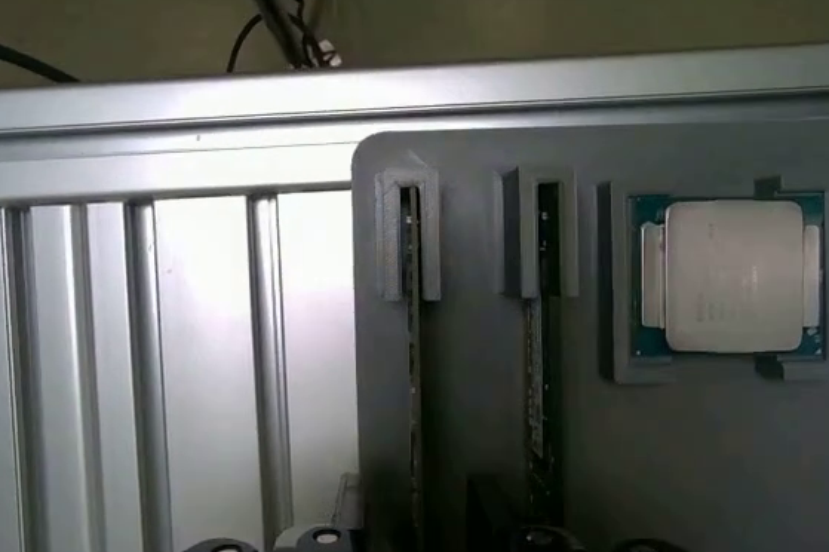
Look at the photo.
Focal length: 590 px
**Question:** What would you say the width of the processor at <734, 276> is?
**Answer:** 0.052 metres.

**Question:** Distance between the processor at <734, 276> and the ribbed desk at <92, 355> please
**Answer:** 0.195 metres.

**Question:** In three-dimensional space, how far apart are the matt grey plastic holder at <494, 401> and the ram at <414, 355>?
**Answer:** 0.036 metres.

